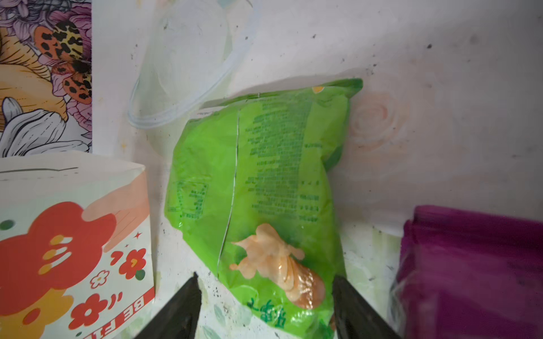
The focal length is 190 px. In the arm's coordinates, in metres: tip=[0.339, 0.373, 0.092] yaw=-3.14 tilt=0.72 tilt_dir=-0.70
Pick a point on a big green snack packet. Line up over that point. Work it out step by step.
Big green snack packet: pixel (249, 206)
Where the gripper would land: (282, 271)
Gap right in the image ~ -0.029 m
Gap up in the image ~ 0.032 m
Image right, in the arm's axes = (cos(yaw), sin(yaw)) = (cos(-3.14), sin(-3.14)) = (-1.000, -0.002)
Image up, in the arm's axes = (-sin(yaw), cos(yaw)) = (0.002, -1.000)
Move = gap right * image right + gap up * image up = -0.029 * (-1.000, -0.002) + 0.032 * (0.002, -1.000) = (0.029, -0.032) m
Target = tip + move = (0.339, 0.373) + (0.029, -0.032) = (0.368, 0.341) m
Length of the move = sqrt(0.029**2 + (-0.032)**2) = 0.043 m
Lined up before moving (within 0.02 m)? 0.043 >= 0.02, so no
